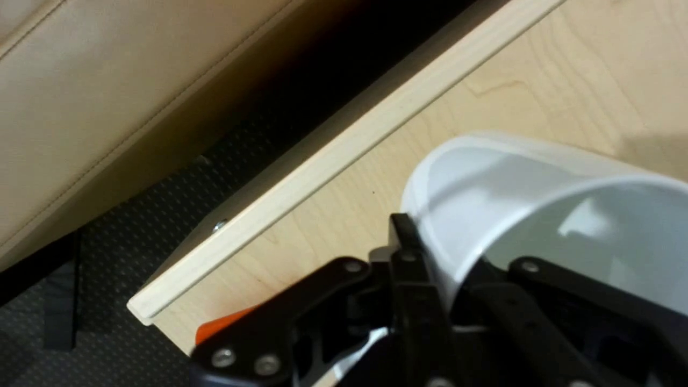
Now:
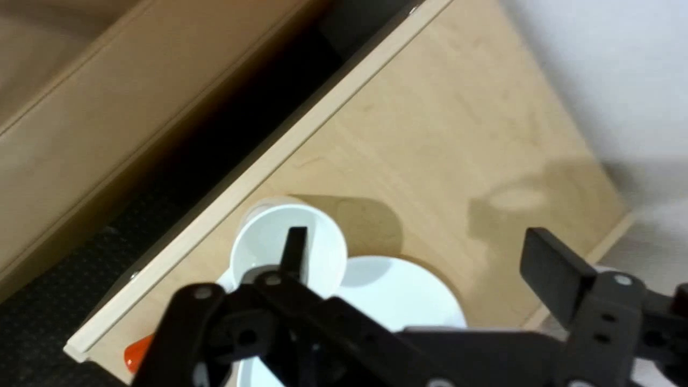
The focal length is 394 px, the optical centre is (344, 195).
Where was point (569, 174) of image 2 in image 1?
out of view
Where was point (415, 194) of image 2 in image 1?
[663, 162]
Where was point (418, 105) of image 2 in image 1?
out of view
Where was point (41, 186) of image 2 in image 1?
[111, 86]
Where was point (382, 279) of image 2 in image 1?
hidden
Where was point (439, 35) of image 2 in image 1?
out of view
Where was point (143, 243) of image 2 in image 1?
[234, 178]
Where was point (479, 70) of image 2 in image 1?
out of view
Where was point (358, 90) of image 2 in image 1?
out of view
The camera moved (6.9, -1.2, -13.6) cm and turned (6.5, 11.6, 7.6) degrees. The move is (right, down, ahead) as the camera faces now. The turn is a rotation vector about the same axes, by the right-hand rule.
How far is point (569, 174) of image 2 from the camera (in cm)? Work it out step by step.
Same point in image 1: out of view, so can't triangulate
Depth by eye ≈ 48.4 cm
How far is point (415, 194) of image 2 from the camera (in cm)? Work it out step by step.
Same point in image 1: (663, 162)
Lens distortion: small
Corrected for the turn = (663, 162) rotated by (-6.5, -11.6, -7.6) degrees = (543, 177)
Shift in x = 543 - 415 = 128 px
Pixels from centre = 543 - 344 = 199 px
Depth = (focal length × move right - pixels from centre × move ahead) / shift = (394 × 6.9 - 199 × (-13.6)) / 128 = (2718.6 - (-2706.4)) / 128 = 5425 / 128 = 42.4 cm
